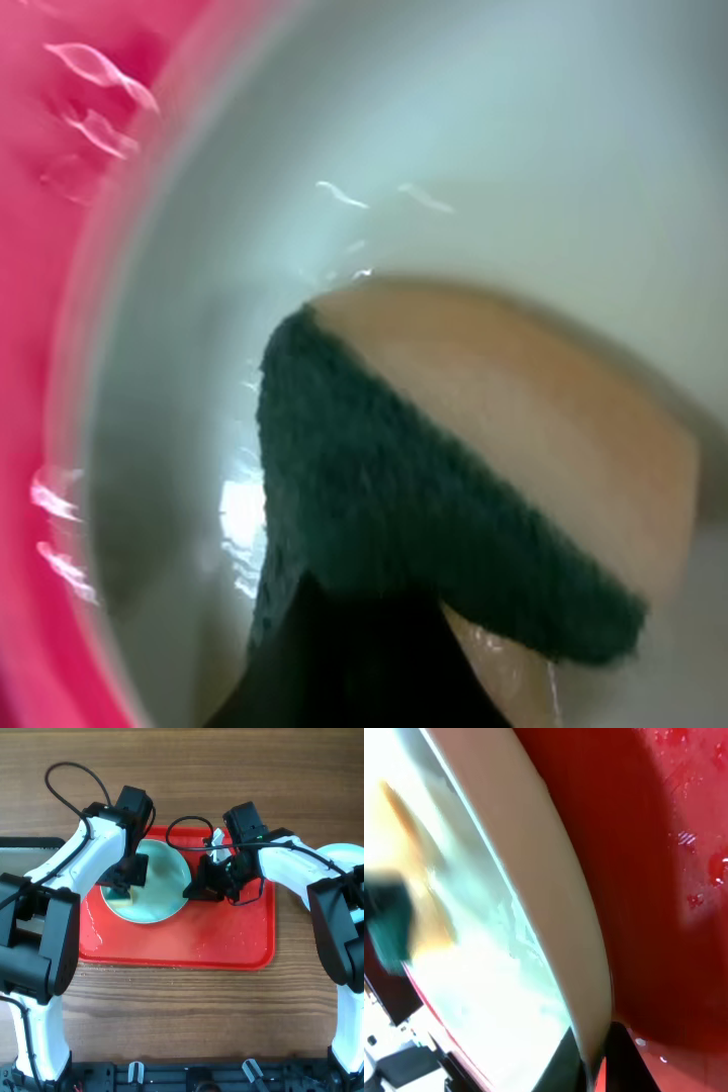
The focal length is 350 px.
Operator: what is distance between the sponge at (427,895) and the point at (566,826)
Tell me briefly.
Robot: Straight line: 10.2 centimeters.
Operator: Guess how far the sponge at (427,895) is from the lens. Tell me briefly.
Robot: Maybe 16.1 centimeters.
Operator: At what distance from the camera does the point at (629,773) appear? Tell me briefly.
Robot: 5.8 centimeters.
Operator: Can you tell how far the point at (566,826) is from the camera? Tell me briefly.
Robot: Close to 7.7 centimeters.
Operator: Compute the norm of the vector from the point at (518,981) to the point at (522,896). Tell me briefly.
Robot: About 6.9 centimeters apart.
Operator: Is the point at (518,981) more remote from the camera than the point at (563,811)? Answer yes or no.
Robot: Yes.
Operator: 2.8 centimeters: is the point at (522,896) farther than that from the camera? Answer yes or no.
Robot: Yes.
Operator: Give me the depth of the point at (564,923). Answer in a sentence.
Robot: It's roughly 7.1 centimeters from the lens.
